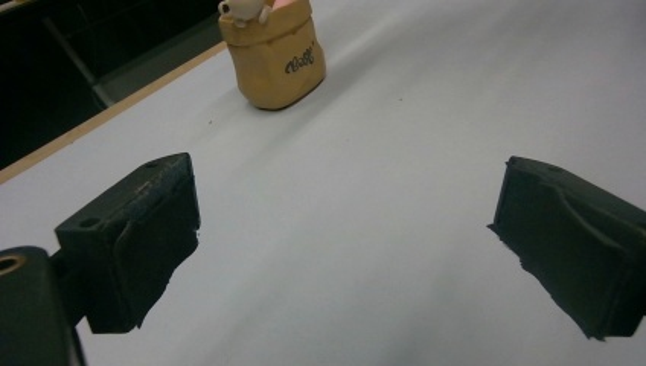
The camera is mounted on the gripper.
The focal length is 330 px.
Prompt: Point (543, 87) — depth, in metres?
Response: about 0.230 m

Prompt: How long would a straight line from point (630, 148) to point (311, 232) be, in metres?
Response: about 0.179 m

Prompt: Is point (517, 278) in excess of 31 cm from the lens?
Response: no

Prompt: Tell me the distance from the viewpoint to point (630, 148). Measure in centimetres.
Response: about 17.7 cm

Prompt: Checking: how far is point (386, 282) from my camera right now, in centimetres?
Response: about 15.6 cm

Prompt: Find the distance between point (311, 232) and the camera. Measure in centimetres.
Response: about 18.9 cm

